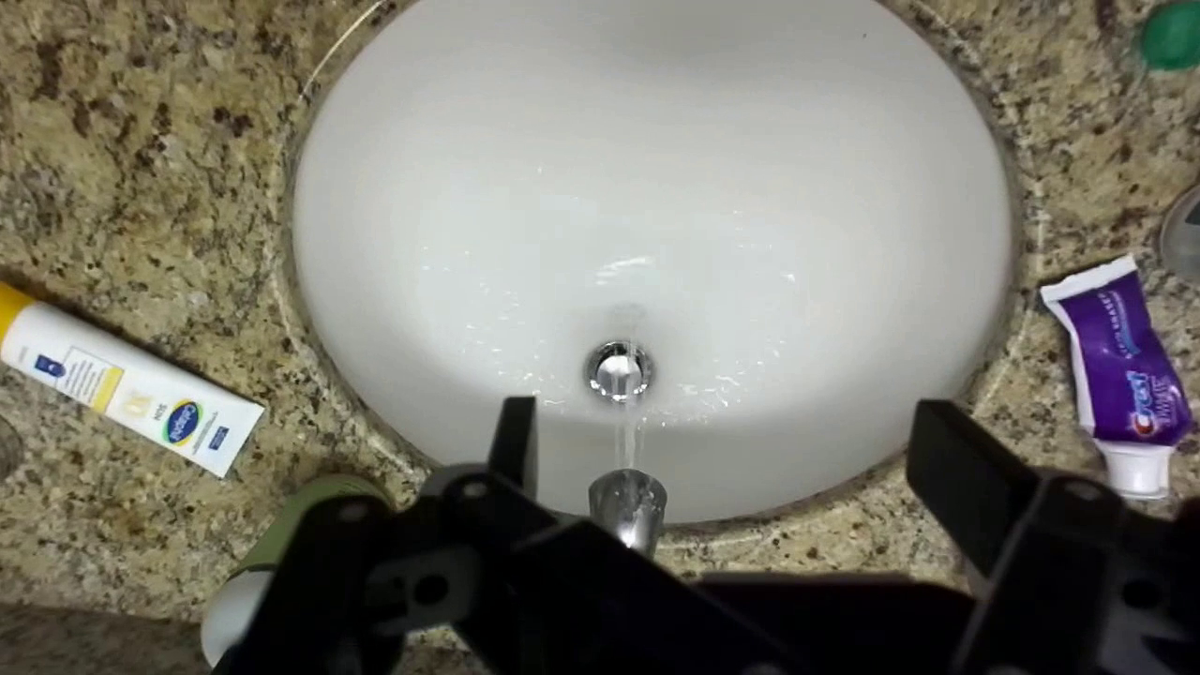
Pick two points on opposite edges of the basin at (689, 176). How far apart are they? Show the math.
Actual span ≈ 40.4 cm
Edges: (295, 261), (1012, 261)
Apparent span = 1012 - 295 = 717 px
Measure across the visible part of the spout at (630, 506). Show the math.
Actual span ≈ 4.3 cm
Edges: (590, 486), (663, 523)
Apparent span = sqrt((663 - 590)^2 + (523 - 486)^2) = 82 px
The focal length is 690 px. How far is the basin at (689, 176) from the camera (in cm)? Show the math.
Depth = focal length * actual span / apparent span = 690 * 40.4 / 717 = 38.9 cm
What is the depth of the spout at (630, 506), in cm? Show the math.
Depth = focal length * actual span / apparent span = 690 * 4.3 / 82 = 36.2 cm
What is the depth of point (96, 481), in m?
0.44
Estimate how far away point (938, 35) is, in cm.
34.3
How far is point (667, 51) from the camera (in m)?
0.36
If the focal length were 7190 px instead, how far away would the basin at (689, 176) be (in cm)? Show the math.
Depth = focal length * actual span / apparent span = 7190 * 40.4 / 717 = 405.1 cm
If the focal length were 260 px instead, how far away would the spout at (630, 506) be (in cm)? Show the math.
Depth = focal length * actual span / apparent span = 260 * 4.3 / 82 = 13.6 cm
